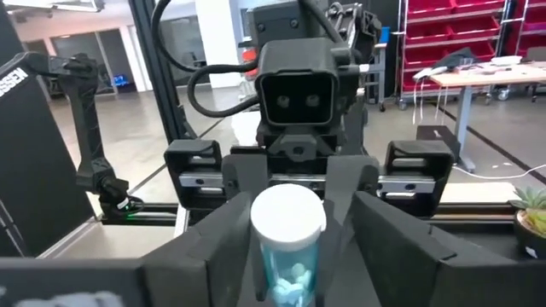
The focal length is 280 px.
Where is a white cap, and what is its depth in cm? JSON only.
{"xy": [287, 211], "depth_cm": 10.0}
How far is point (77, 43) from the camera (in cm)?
443.5
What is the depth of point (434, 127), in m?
2.838
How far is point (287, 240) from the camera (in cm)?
9.1
